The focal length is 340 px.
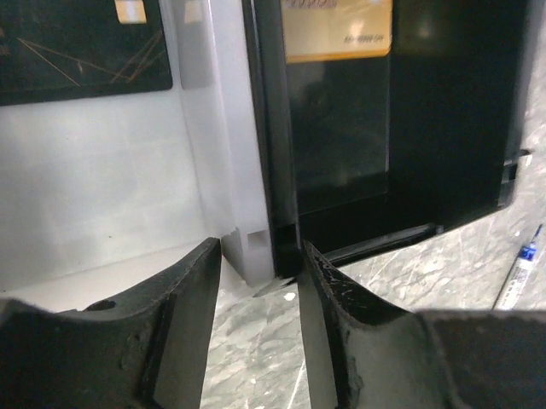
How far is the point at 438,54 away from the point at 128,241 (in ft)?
0.62

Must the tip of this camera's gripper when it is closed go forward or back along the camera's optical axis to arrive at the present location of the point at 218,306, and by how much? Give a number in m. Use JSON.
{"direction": "forward", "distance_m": 0.055}

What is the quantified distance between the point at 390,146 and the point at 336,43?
7.4 centimetres

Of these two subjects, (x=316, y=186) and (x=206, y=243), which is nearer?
(x=206, y=243)

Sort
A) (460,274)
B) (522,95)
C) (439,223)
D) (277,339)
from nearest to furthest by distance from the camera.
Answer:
(522,95)
(439,223)
(277,339)
(460,274)

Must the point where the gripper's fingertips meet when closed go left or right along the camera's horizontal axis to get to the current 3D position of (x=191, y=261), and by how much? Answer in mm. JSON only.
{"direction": "left", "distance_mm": 30}

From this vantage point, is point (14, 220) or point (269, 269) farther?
point (14, 220)

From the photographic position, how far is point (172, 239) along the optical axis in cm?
18.1

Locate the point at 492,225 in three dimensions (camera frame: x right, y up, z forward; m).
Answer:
(0.186, -0.016, 0.279)

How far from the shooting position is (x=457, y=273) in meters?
0.28

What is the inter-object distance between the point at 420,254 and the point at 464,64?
143 millimetres

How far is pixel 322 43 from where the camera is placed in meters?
0.18

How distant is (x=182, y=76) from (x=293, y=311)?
0.16 metres

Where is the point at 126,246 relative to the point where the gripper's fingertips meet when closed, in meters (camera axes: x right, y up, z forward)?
(-0.077, -0.002, 0.024)

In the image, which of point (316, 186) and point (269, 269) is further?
point (316, 186)

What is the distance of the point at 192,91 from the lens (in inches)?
5.44

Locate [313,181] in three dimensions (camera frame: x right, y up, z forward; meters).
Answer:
(0.025, 0.015, 0.203)

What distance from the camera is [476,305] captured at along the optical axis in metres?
0.30

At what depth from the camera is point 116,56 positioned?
145 mm

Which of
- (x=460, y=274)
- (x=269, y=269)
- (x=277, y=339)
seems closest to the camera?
(x=269, y=269)

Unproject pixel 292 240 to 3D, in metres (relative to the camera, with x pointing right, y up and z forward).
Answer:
(0.008, -0.013, 0.129)

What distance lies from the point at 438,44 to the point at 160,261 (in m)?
0.17

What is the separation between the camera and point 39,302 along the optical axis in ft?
0.54

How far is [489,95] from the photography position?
0.516 ft

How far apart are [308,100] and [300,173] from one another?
0.04 meters

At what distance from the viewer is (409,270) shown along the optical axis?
257 millimetres

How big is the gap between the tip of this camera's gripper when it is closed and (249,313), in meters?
0.08
